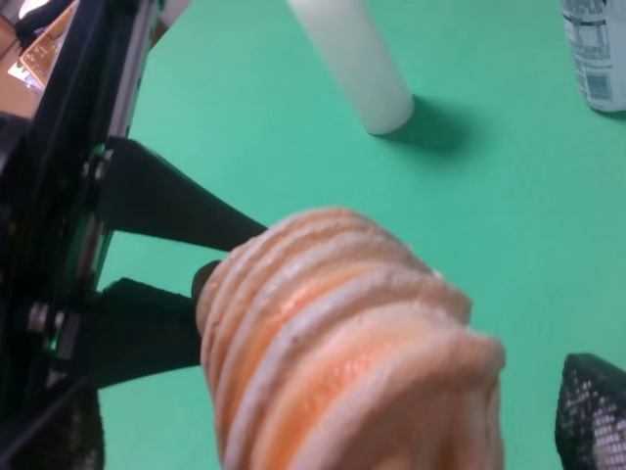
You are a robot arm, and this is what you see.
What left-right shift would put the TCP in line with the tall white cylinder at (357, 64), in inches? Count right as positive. +1.4
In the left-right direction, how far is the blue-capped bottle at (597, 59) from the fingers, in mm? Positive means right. +187
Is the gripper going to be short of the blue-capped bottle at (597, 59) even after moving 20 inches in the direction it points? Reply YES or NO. NO
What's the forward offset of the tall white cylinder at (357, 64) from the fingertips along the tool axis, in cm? 39.0
